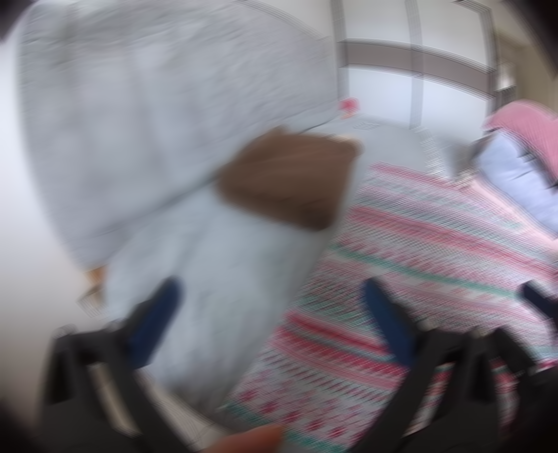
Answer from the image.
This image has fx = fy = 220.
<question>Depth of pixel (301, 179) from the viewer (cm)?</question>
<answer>44</answer>
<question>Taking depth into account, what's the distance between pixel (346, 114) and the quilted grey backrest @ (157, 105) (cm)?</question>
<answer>137</answer>
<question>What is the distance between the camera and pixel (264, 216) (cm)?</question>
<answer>46</answer>
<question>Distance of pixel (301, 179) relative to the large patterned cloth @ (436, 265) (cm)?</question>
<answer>34</answer>
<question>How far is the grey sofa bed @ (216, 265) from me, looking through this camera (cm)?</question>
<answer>35</answer>
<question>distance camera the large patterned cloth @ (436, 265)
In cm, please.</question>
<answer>32</answer>
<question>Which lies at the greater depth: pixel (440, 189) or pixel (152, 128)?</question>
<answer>pixel (440, 189)</answer>
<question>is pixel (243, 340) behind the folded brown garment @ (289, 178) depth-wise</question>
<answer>no</answer>
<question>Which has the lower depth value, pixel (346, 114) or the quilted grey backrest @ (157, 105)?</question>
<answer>quilted grey backrest @ (157, 105)</answer>
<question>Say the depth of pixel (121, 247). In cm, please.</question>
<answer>36</answer>
